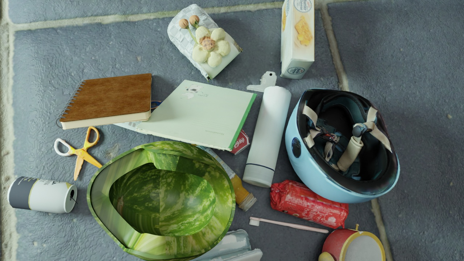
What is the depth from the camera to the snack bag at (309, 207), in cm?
72.5
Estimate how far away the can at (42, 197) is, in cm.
68.2
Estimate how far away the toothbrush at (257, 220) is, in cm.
74.1
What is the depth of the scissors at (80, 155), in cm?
73.6
